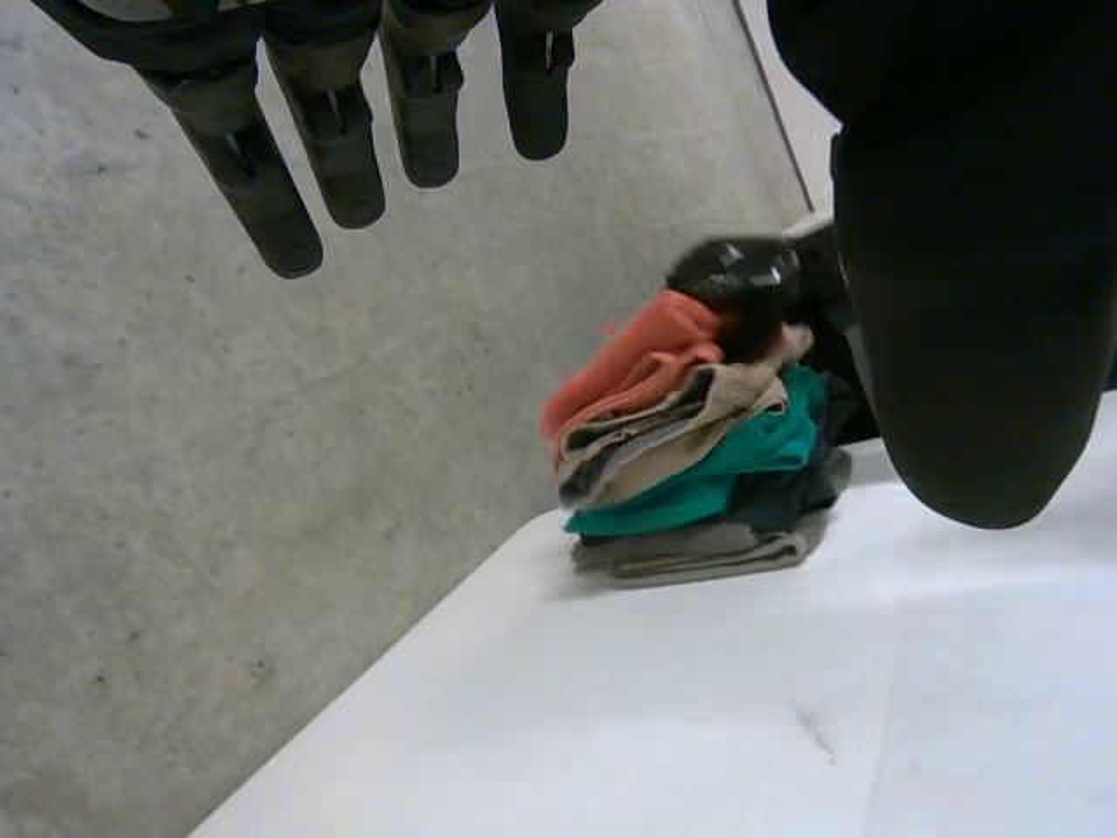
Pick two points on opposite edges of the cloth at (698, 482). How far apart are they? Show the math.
Physical size ≈ 21.8 cm
Opposite edges: (621, 535), (824, 399)
Size in the image = √((824 − 621)² + (535 − 399)²) = 244 px
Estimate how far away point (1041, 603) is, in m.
0.392
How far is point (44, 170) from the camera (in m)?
0.607
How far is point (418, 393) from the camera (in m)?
0.887
